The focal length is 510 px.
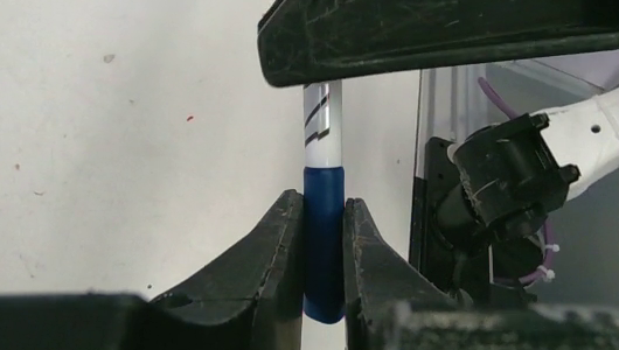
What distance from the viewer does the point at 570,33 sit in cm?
9.8

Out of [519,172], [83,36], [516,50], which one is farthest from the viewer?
[83,36]

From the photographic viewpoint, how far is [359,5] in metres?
0.10

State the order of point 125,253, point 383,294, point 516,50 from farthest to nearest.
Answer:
point 125,253
point 516,50
point 383,294

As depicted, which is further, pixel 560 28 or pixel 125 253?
pixel 125 253

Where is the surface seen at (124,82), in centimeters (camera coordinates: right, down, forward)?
(-17.1, -8.7, 47.5)

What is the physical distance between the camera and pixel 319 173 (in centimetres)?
13.1

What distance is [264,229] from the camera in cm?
11.4

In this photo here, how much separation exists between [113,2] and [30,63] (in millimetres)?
107

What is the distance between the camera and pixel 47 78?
17.90 inches

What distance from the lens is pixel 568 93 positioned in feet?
2.18

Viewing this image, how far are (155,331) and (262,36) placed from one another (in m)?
0.08

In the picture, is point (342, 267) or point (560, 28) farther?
point (342, 267)

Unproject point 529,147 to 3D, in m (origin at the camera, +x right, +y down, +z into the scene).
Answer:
(0.166, -0.021, 0.369)

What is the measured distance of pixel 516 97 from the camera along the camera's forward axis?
0.63 m

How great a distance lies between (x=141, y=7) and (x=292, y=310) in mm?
490

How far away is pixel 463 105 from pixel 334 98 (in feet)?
1.64

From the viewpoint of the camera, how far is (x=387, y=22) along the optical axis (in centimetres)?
10.5

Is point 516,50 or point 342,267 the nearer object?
point 516,50

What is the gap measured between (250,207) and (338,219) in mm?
323

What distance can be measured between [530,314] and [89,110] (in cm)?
47.1

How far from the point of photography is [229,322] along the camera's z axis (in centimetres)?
5.7

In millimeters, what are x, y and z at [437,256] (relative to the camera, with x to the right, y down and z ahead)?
(120, 76, 471)
